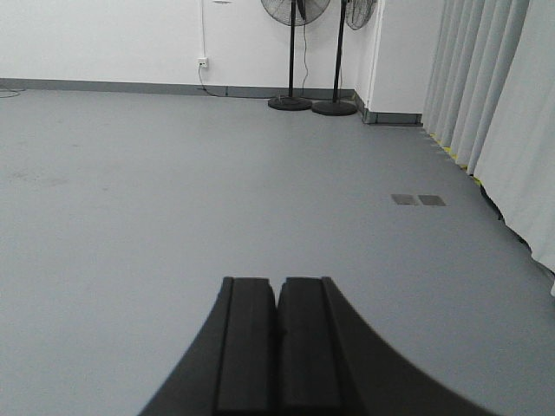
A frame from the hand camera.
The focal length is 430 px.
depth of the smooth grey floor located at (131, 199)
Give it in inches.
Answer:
82.5 in
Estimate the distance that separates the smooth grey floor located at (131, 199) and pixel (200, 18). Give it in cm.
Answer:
217.9 cm
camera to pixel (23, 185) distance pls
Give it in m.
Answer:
2.224 m
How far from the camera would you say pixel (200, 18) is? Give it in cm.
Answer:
367.5 cm
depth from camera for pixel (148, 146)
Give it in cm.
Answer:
276.5 cm
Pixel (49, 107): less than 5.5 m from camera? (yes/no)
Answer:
Yes
